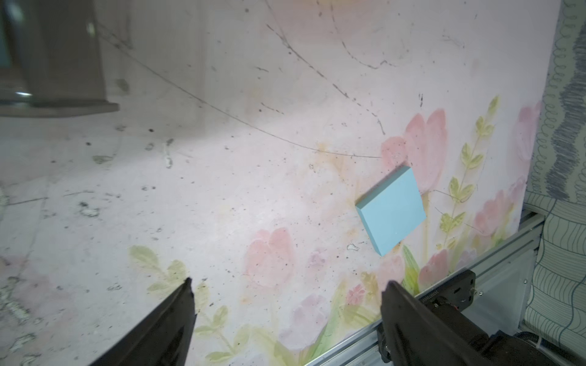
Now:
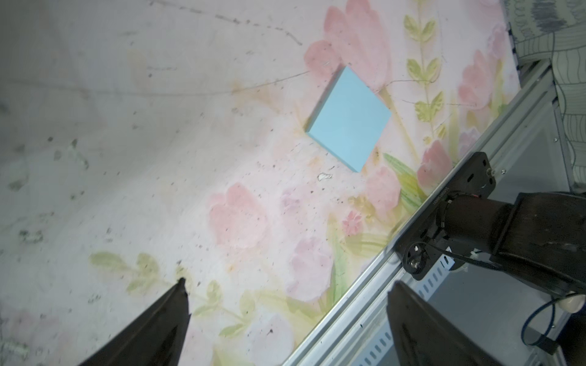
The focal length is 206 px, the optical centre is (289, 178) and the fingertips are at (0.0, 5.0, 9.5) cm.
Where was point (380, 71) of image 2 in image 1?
[430, 178]
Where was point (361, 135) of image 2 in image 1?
[397, 227]
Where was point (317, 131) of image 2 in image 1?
[367, 210]
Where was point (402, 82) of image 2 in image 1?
[441, 193]
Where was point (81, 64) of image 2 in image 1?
[211, 78]
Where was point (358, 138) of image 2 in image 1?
[393, 228]
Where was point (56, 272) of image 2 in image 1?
[93, 251]
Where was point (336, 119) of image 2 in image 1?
[385, 207]
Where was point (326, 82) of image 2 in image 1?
[388, 171]
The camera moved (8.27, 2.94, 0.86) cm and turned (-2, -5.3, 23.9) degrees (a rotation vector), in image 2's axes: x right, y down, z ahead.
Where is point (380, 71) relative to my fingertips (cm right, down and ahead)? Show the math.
Same point in image 1: (430, 178)
Lens distortion: small
Without the rotation = (430, 178) rotated by (2, 5.3, -23.9) degrees = (445, 105)
Disparity in x = 445 − 380 = 65 px
Pixels from centre = 445 − 289 = 156 px
Depth = (focal length × move right − pixels from centre × move ahead) ÷ disparity = (206 × 8.27 − 156 × 0.86) ÷ 65 = (1703.62 − 134.16) ÷ 65 = 1569.46 ÷ 65 = 24.1 cm
Right of the camera ≈ 10.7 cm
Down from the camera ≈ -11.8 cm
Offset = (right, down, depth) − fingertips = (10.7, -11.8, 24.1) − (0.0, 5.0, 9.5) = (10.7, -16.8, 14.6) cm
Would the fingertips close on that exact spot? no
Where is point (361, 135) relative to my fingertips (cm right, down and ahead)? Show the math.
Same point in image 1: (397, 227)
Lens distortion: small
Without the rotation = (397, 227) rotated by (2, 5.3, -23.9) degrees = (432, 168)
Disparity in x = 432 − 361 = 71 px
Pixels from centre = 432 − 289 = 143 px
Depth = (focal length × move right − pixels from centre × move ahead) ÷ disparity = (206 × 8.27 − 143 × 0.86) ÷ 71 = (1703.62 − 122.98) ÷ 71 = 1580.64 ÷ 71 = 22.3 cm
Right of the camera ≈ 7.8 cm
Down from the camera ≈ -4.3 cm
Offset = (right, down, depth) − fingertips = (7.8, -4.3, 22.3) − (0.0, 5.0, 9.5) = (7.8, -9.3, 12.8) cm
Would the fingertips close on that exact spot? no
